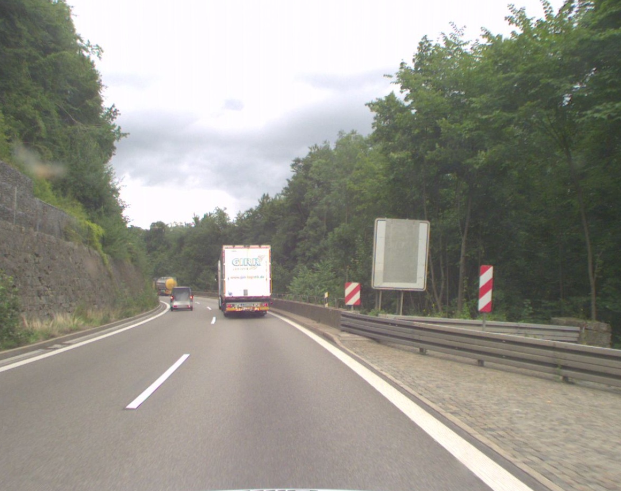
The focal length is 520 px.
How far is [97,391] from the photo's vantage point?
25.7ft

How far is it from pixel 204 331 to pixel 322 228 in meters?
42.2

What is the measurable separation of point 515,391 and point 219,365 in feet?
18.5

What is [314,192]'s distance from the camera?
6201cm

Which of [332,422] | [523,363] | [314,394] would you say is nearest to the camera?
[332,422]

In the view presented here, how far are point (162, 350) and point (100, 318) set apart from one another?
1090 cm

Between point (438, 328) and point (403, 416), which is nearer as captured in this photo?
point (403, 416)

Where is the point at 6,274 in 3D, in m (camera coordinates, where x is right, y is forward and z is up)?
(-9.49, 15.32, -0.88)

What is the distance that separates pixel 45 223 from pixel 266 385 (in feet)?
56.5

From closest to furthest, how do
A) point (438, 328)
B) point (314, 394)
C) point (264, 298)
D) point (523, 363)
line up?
point (314, 394), point (523, 363), point (438, 328), point (264, 298)

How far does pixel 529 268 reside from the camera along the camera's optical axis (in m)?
28.5

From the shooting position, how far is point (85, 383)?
28.1 feet

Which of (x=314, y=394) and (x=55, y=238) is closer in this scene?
(x=314, y=394)

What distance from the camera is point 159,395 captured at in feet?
24.8

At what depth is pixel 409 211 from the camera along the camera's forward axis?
97.1 ft

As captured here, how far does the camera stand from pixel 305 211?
223 ft

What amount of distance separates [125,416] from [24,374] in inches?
194

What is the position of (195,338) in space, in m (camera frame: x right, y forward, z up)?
(-3.89, 16.73, -3.06)

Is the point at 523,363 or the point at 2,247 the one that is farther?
the point at 2,247

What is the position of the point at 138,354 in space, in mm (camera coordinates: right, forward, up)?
(-4504, 12908, -2785)

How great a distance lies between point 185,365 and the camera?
10716 millimetres

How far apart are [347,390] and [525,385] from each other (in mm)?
3476

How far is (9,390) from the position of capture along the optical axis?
796 cm
